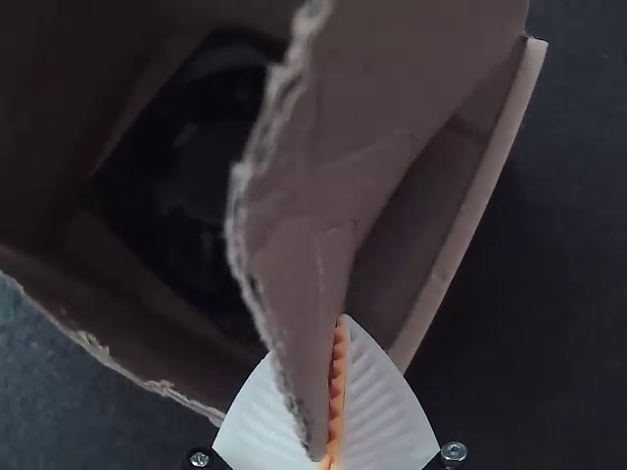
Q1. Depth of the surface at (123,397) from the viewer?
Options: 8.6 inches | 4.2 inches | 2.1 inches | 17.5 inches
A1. 8.6 inches

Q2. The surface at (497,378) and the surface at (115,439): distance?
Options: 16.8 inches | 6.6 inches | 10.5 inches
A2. 6.6 inches

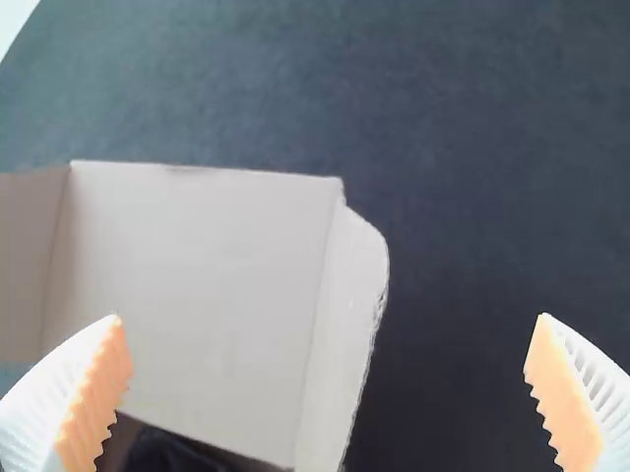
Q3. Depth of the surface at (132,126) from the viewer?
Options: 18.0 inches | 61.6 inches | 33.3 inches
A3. 18.0 inches

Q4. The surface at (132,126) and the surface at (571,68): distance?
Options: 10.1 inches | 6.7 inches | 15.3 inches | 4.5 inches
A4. 15.3 inches

